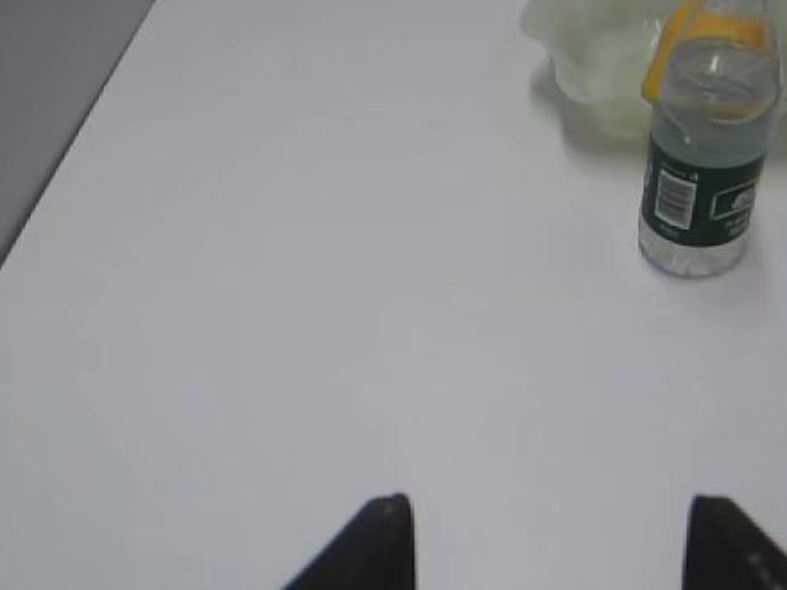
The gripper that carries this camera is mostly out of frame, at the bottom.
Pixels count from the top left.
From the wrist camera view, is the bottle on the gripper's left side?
No.

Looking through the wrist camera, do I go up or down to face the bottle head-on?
Up.

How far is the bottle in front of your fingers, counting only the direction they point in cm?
30.7 cm.

